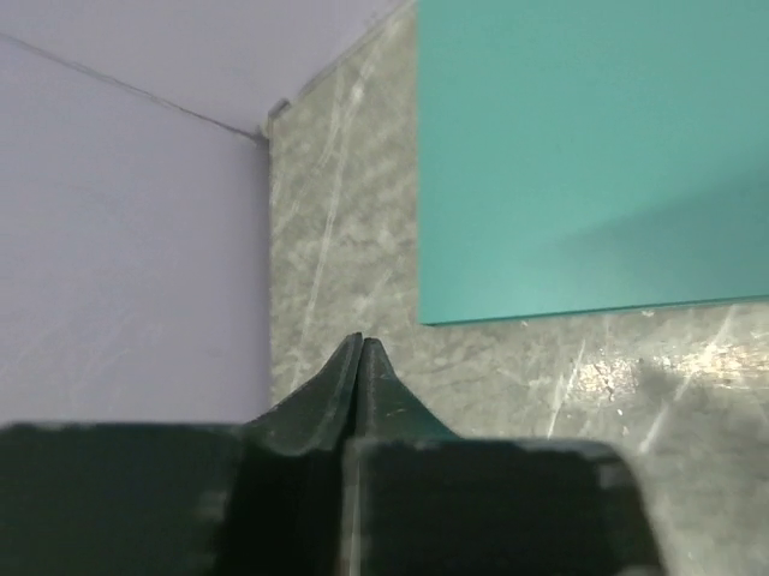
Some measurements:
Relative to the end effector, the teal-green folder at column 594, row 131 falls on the right.
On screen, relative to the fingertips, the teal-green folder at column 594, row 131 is higher.
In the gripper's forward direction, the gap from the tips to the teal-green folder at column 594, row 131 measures 144 mm.
